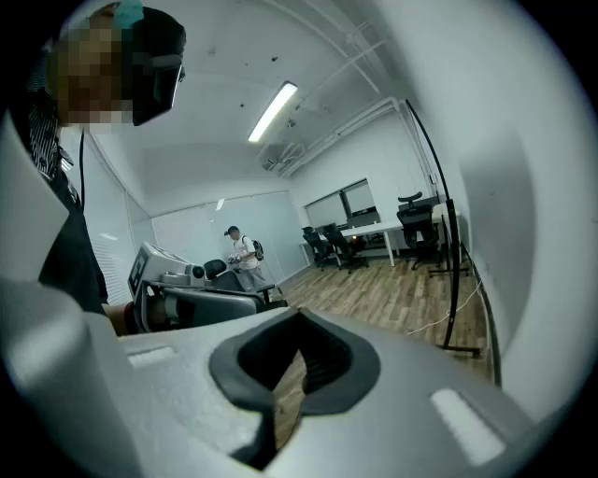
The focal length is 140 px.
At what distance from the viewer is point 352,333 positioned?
66 mm

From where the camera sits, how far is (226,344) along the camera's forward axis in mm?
53

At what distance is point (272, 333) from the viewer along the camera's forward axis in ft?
0.257

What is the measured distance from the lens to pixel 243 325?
0.237ft

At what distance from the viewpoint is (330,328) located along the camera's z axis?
0.248 feet

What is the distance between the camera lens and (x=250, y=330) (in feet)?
0.227
